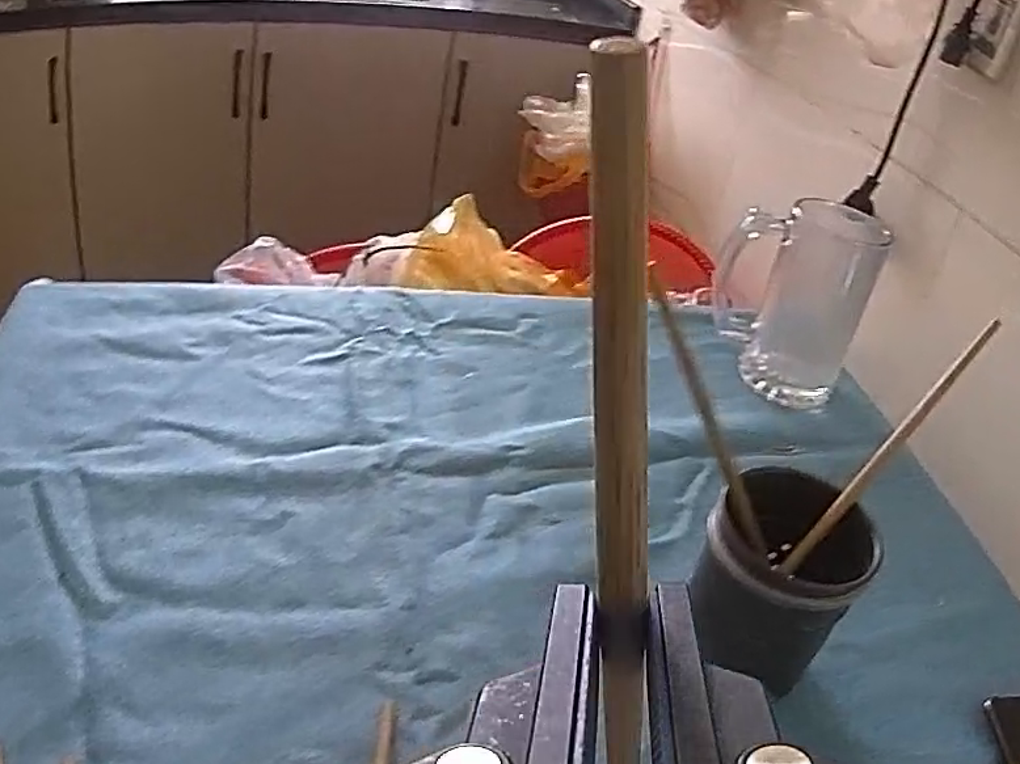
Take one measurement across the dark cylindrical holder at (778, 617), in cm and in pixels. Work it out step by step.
Actual size ≈ 7.6 cm
Opposite edges: (707, 525), (838, 624)
Apparent size = sqrt((838 - 707)^2 + (624 - 525)^2) = 164 px
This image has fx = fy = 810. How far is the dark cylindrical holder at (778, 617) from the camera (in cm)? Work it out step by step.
Distance from the camera = focal length * actual size / apparent size = 810 * 7.6 / 164 = 37.5 cm
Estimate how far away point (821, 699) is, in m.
0.402
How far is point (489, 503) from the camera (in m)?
0.464
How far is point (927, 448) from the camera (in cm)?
75.3
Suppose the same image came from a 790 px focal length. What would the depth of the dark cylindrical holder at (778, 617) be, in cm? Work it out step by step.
Distance from the camera = focal length * actual size / apparent size = 790 * 7.6 / 164 = 36.6 cm
